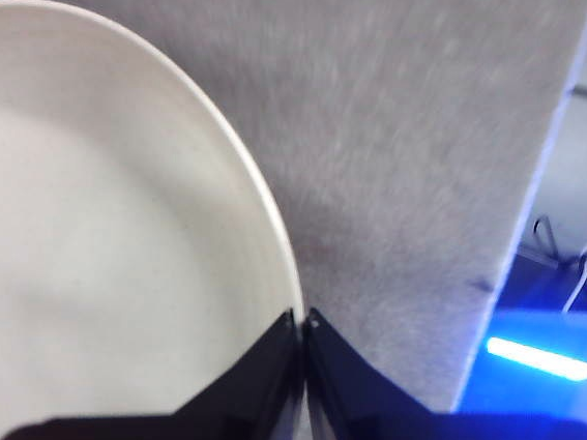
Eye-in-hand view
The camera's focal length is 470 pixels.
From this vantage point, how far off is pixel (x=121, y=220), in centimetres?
about 18.1 centimetres
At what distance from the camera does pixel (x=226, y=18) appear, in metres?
about 0.219 metres
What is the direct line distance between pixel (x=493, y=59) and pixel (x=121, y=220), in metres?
about 0.164 metres
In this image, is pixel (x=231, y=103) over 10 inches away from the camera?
no
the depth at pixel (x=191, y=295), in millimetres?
about 177 millimetres
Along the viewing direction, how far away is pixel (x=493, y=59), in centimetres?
about 19.7 centimetres
